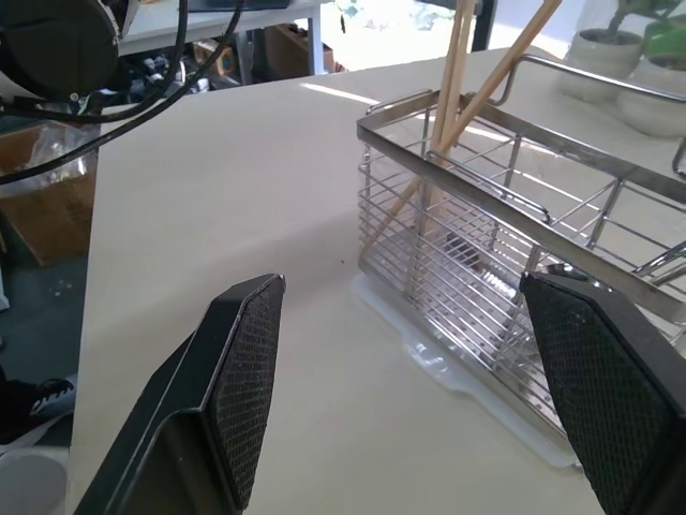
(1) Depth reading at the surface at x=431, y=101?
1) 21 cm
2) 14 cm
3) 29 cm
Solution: 3
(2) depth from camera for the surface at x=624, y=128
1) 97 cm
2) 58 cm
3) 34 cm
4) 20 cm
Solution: 2
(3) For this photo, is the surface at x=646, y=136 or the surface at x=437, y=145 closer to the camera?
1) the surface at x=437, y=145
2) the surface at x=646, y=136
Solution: 1
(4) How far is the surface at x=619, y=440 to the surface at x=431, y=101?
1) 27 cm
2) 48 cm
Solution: 1
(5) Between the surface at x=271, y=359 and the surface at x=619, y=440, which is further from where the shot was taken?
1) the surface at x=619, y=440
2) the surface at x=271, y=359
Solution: 2
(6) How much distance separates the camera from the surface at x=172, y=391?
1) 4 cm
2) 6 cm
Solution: 2
